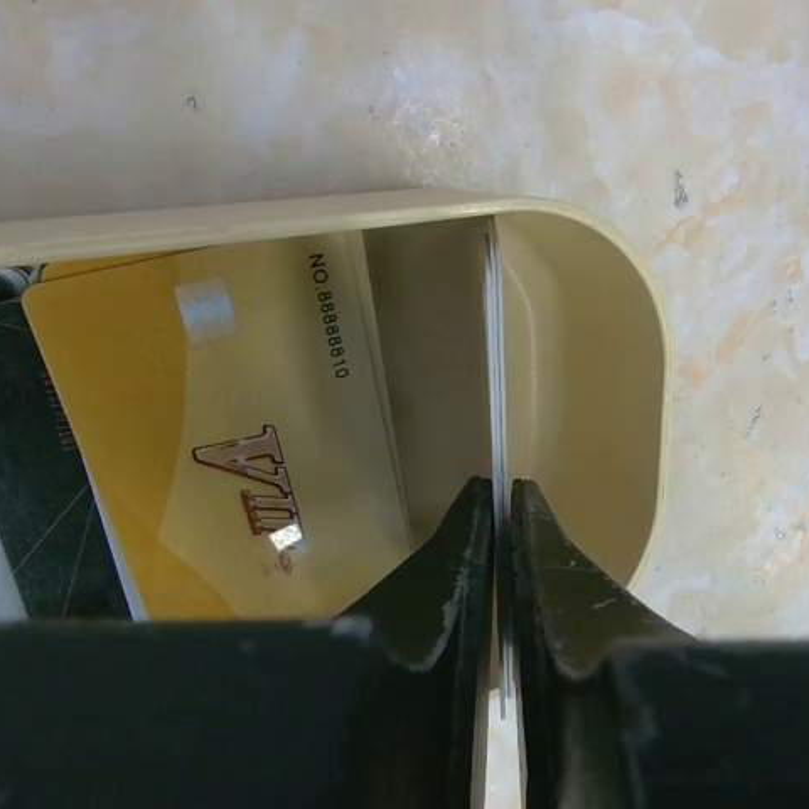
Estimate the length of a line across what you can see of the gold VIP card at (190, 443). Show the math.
Real size ≈ 5.6 cm
Edge pixels: (87, 460), (382, 413)
Size in the image = sqrt((382 - 87)^2 + (460 - 413)^2) = 299 px
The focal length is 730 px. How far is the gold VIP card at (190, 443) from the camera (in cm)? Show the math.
Distance = focal length * real size / size in the image = 730 * 5.6 / 299 = 13.7 cm
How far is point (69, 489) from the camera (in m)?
0.128
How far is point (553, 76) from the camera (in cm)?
16.4
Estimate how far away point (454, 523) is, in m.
0.116
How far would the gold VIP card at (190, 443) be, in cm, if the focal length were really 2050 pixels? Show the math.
Distance = focal length * real size / size in the image = 2050 * 5.6 / 299 = 38.4 cm
